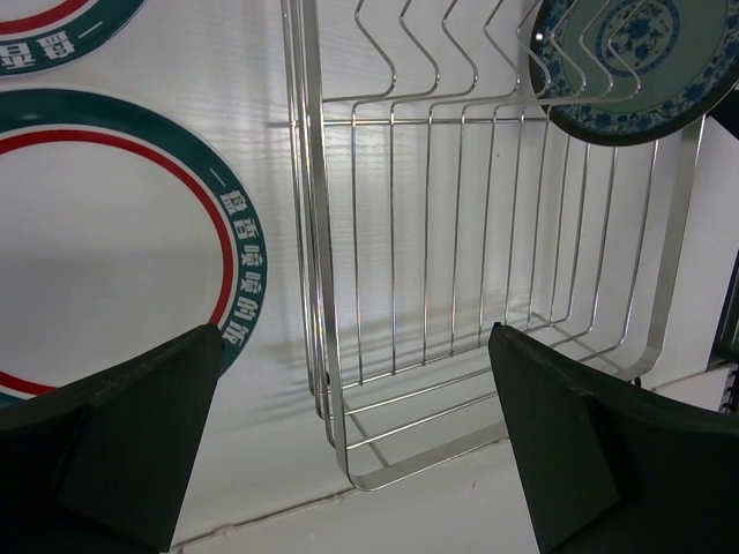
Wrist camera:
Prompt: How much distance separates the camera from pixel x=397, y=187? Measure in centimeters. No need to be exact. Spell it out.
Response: Thirty-five centimetres

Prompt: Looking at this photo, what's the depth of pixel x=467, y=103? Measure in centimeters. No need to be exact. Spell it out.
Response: Thirty-six centimetres

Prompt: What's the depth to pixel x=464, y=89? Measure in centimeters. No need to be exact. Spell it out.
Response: Thirty-five centimetres

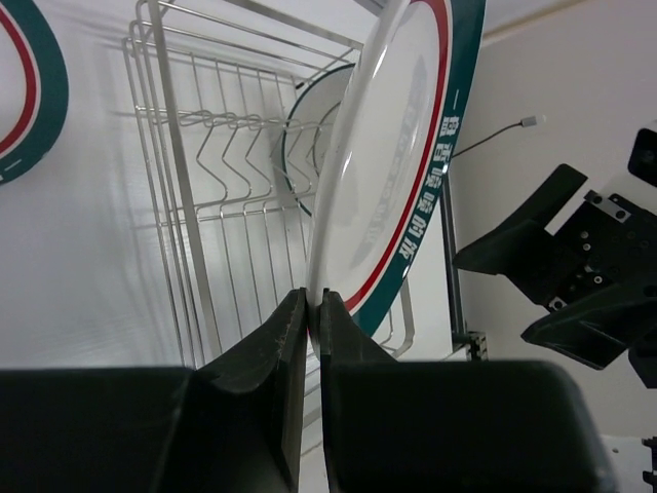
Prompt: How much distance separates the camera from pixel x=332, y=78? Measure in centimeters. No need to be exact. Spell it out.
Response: Forty-eight centimetres

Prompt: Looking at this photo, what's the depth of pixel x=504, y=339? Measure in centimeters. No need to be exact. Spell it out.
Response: One hundred five centimetres

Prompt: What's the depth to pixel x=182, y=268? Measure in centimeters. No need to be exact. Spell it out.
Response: Forty-one centimetres

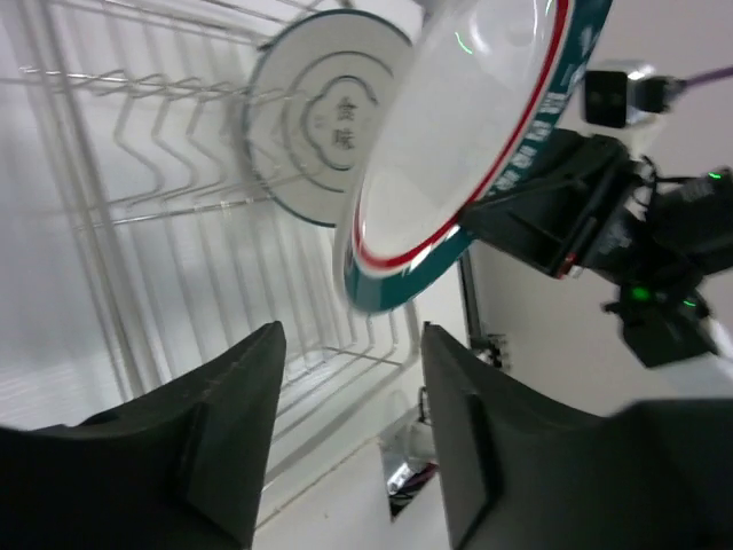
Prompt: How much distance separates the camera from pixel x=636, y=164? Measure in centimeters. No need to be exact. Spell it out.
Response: Twenty-nine centimetres

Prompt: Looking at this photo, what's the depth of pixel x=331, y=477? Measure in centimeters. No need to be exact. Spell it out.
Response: Fifty-three centimetres

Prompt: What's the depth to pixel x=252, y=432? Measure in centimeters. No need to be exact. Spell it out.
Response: Eleven centimetres

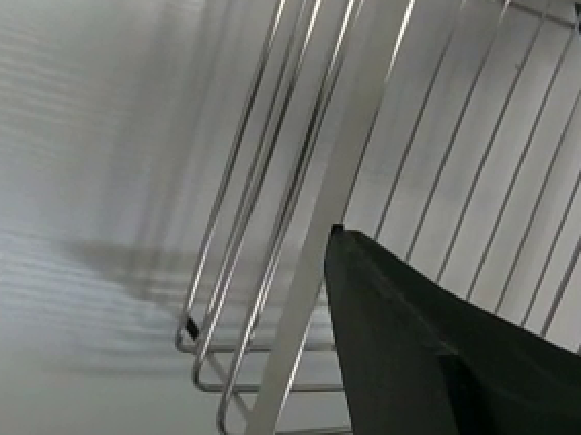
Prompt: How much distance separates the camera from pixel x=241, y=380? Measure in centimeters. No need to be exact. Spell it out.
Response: Forty-three centimetres

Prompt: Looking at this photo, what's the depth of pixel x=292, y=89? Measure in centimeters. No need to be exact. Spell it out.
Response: Thirty-seven centimetres

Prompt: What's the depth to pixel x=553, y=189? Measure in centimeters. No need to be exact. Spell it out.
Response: Fifty-three centimetres

